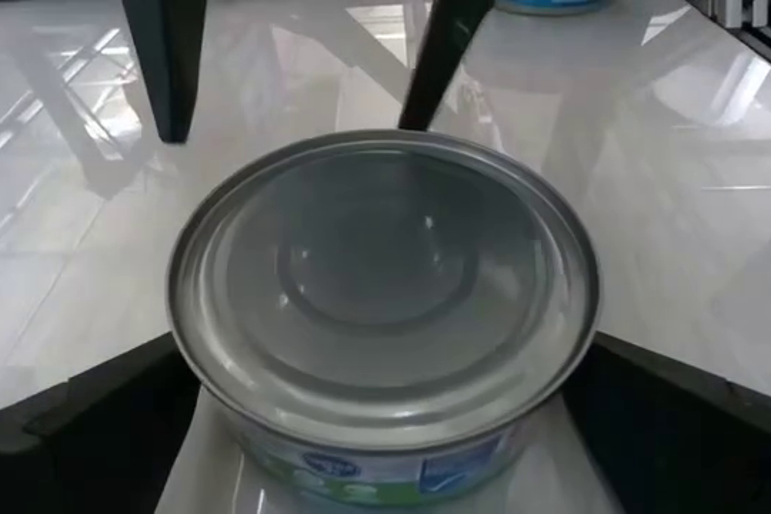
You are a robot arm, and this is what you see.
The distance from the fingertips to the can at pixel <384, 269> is 0.9 inches.
